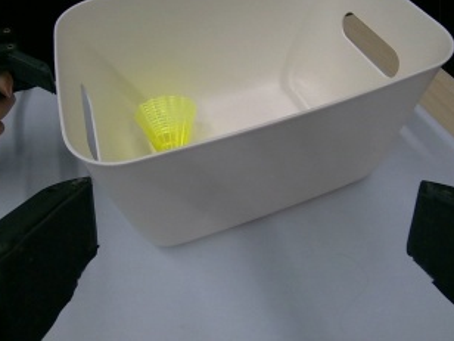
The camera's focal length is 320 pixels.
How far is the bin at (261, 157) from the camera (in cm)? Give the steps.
Physical span ≈ 24.0 cm
Opposite edges: (61, 116), (407, 116)
Span in the image = 407 - 61 = 346 px
Depth = focal length * physical span / span in the image = 320 * 24.0 / 346 = 22.2 cm
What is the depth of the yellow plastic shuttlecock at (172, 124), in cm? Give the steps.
Physical span ≈ 5.6 cm
Opposite edges: (137, 124), (193, 124)
Span in the image = 193 - 137 = 56 px
Depth = focal length * physical span / span in the image = 320 * 5.6 / 56 = 32.0 cm
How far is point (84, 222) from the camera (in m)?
0.078
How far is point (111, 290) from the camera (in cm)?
27.5
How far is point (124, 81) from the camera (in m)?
0.329
